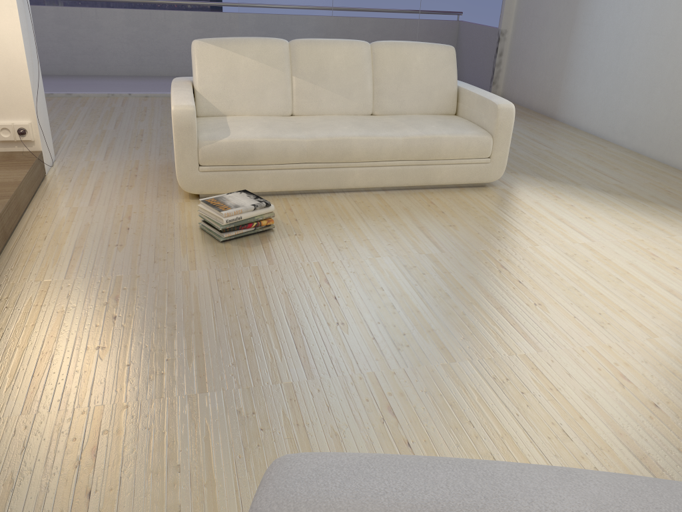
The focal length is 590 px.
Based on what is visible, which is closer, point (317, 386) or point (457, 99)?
point (317, 386)

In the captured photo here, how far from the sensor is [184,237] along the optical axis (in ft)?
10.0

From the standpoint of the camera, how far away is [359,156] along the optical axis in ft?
12.1

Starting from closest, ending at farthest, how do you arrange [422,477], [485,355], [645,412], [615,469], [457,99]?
[422,477] < [615,469] < [645,412] < [485,355] < [457,99]

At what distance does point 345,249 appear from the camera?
9.89 ft

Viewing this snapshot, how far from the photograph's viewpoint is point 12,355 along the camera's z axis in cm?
208

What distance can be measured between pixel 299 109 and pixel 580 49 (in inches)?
128

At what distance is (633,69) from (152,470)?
5082 mm

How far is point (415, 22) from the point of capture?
658cm

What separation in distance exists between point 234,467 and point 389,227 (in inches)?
75.0

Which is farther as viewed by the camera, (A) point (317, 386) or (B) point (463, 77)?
(B) point (463, 77)

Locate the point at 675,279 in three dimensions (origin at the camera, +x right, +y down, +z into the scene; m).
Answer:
(1.64, 0.12, 2.89)

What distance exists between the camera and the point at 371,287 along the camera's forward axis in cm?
266

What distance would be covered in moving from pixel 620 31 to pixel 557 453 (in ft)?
15.2

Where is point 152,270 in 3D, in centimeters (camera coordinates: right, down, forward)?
(-86, 7, 271)

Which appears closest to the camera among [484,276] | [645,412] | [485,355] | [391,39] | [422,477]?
[422,477]

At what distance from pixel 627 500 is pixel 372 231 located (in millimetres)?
2725

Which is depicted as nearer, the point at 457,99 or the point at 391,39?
the point at 457,99

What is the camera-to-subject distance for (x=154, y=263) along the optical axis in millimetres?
2775

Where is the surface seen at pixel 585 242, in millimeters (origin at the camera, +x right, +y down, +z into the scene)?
(1349, -75, 3256)

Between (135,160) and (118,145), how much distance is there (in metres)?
0.44

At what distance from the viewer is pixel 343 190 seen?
379cm

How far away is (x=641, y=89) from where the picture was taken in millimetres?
4999
